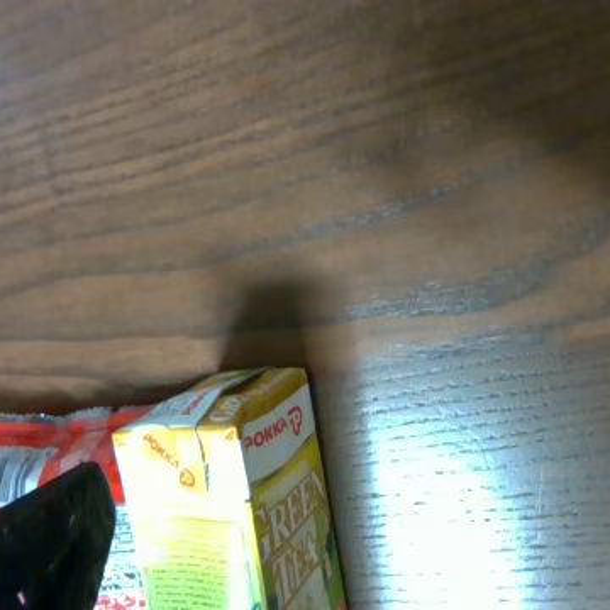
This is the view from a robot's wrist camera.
the carton at (219,463) lateral position vs fingertips (mm; positive means right) = -40
gripper advance to level with the carton at (219,463) (mm) = 40
